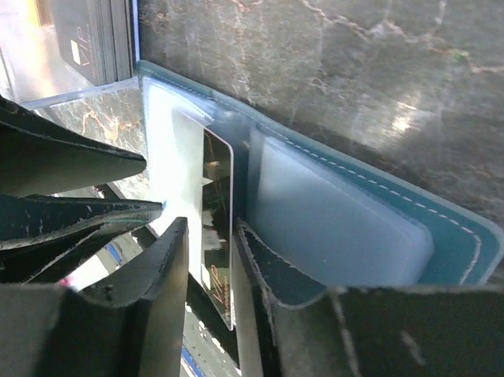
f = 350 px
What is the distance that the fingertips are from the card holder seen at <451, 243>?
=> 8.8 cm
